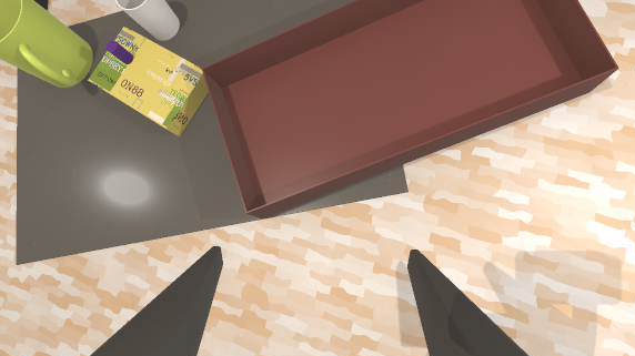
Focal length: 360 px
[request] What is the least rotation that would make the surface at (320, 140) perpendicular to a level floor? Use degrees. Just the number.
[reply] 90
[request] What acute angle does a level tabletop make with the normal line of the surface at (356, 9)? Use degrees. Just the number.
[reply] 0
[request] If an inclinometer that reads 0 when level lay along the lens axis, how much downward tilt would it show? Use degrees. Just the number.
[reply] 73
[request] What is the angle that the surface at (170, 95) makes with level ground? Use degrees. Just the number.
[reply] 0
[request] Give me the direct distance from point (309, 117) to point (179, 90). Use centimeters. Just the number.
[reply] 16
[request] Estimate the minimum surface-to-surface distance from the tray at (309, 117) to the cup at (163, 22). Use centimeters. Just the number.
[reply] 10
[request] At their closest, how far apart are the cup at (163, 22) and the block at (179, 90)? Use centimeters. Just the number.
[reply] 1
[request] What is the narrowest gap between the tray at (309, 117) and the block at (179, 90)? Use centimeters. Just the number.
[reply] 1
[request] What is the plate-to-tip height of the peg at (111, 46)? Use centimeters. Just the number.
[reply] 3
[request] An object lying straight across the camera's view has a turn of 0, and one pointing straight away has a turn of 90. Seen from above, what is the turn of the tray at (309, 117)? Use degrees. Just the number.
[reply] 19
